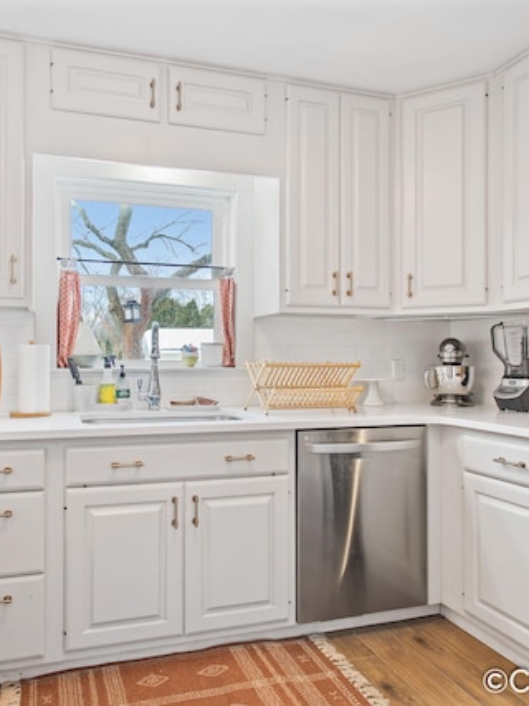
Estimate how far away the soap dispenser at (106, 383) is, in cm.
254.9
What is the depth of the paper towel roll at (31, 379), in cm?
234.0
